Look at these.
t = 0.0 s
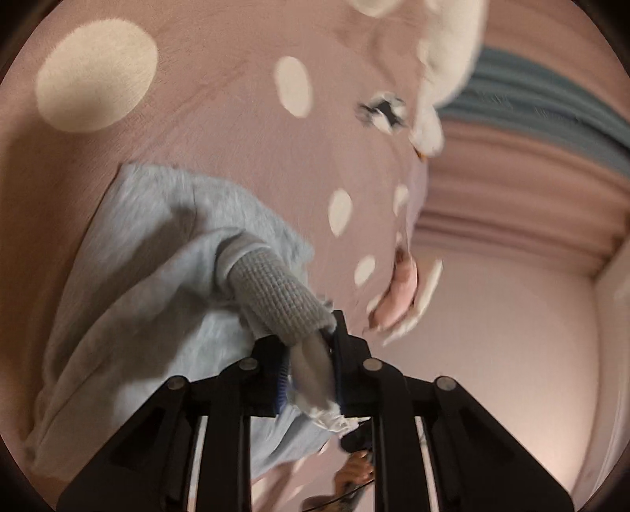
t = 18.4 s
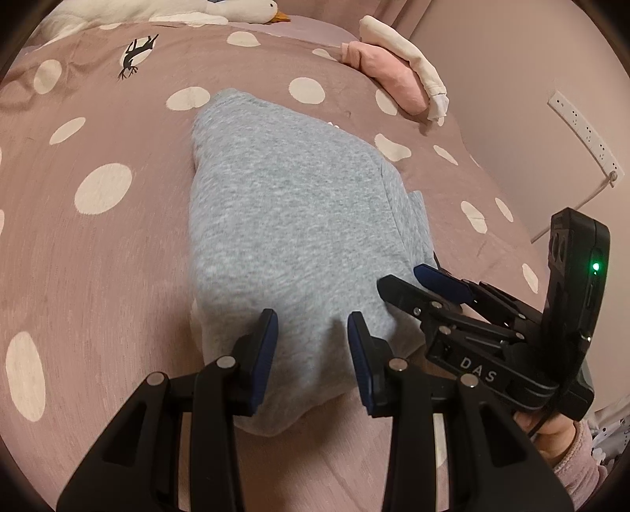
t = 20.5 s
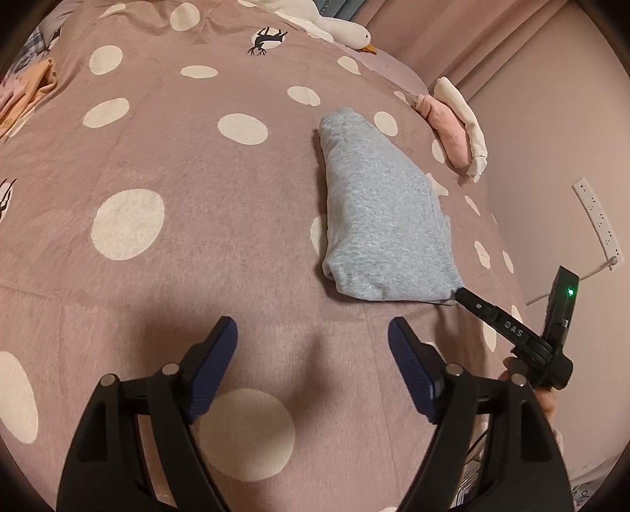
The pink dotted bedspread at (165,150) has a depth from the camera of 19.5 cm.
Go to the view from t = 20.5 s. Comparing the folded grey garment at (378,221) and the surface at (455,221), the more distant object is the surface at (455,221).
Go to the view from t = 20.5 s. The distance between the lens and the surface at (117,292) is 12.5 cm.
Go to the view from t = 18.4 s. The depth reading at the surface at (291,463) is 10.8 cm.
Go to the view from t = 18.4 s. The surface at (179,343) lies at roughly 12.6 cm from the camera.
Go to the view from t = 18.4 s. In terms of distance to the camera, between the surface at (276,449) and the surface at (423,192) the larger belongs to the surface at (423,192).
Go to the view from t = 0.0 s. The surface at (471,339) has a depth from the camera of 115.3 cm.
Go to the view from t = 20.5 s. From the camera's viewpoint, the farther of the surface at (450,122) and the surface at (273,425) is the surface at (450,122).
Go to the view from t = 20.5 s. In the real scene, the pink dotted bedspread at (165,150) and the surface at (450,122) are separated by 63.5 cm, point to point.
